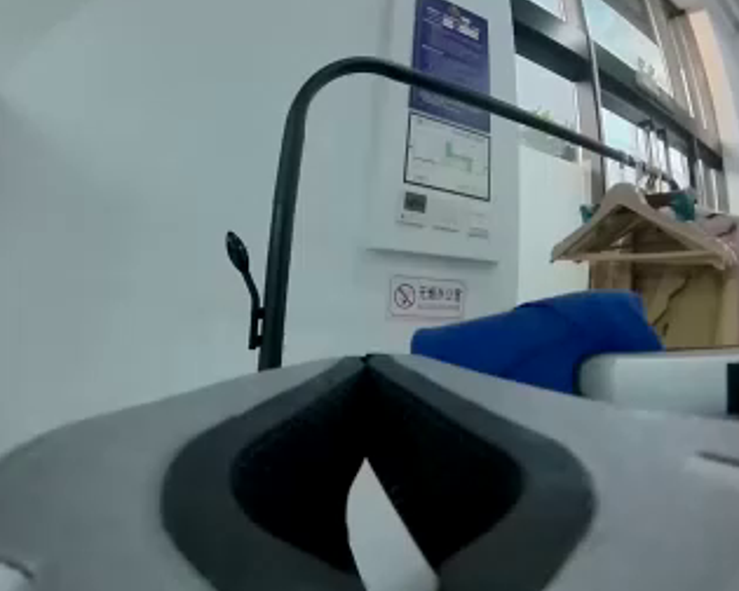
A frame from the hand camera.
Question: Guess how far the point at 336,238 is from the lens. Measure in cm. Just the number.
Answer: 85.5

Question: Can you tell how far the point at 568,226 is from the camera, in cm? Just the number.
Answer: 158.7

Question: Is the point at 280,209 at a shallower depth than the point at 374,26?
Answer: Yep

